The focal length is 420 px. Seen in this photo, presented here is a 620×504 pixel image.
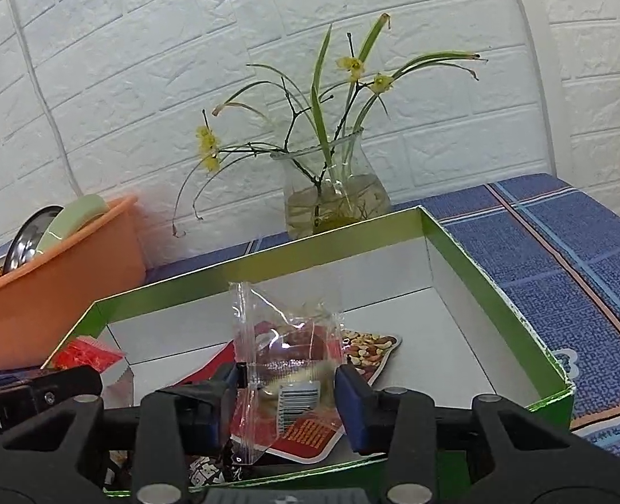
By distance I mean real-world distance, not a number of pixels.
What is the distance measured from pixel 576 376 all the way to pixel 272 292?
0.221 meters

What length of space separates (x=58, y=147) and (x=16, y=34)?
20.2cm

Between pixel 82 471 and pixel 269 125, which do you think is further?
pixel 269 125

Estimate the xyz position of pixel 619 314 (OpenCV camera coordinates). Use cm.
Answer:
(20.3, 3.8, 22.4)

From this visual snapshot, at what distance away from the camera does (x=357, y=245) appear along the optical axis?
1.021 feet

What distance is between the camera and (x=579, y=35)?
418 millimetres

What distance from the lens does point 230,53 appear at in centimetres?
48.4

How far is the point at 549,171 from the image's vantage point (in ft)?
1.635

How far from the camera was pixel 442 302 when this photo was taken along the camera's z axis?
0.991 feet

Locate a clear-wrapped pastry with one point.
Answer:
(282, 352)

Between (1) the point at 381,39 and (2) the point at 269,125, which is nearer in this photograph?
(1) the point at 381,39

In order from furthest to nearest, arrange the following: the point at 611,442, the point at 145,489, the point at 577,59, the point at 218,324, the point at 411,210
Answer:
1. the point at 577,59
2. the point at 218,324
3. the point at 411,210
4. the point at 611,442
5. the point at 145,489

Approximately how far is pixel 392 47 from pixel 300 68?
11.4 centimetres

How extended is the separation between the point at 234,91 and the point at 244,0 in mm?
119

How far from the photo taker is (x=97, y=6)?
1.516 feet

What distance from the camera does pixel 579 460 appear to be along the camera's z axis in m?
0.058

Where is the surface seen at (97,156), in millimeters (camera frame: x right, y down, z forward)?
(-305, -141, 553)

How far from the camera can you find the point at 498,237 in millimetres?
377
